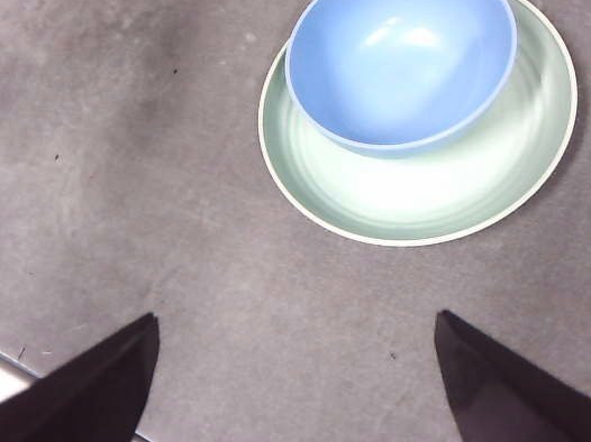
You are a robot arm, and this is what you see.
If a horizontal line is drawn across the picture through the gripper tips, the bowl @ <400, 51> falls above it.
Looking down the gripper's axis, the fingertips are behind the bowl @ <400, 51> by 28.6cm.
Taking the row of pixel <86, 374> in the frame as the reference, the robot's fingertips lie above it.
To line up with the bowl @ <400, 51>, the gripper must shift right.
